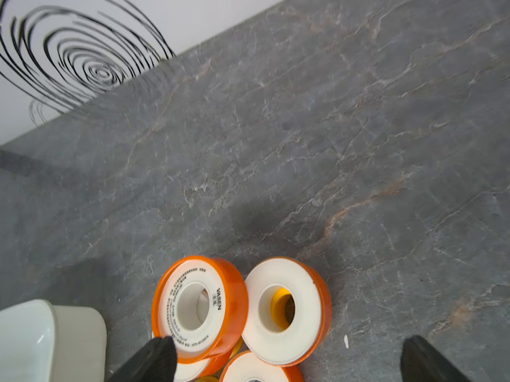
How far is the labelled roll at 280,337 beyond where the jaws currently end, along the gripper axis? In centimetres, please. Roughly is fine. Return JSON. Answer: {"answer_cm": 7}
